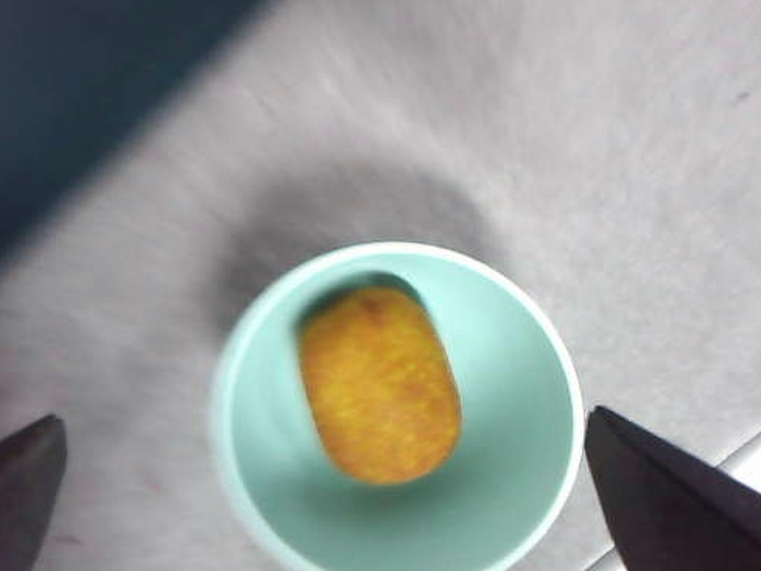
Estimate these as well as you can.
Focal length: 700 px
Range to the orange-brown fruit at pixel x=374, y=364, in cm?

Approx. 25.2cm.

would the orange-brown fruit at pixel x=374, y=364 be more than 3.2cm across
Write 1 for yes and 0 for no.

1

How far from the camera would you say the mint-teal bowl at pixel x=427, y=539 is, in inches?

Approx. 10.3in.

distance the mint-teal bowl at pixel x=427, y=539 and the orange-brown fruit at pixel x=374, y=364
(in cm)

Approx. 7.0cm.

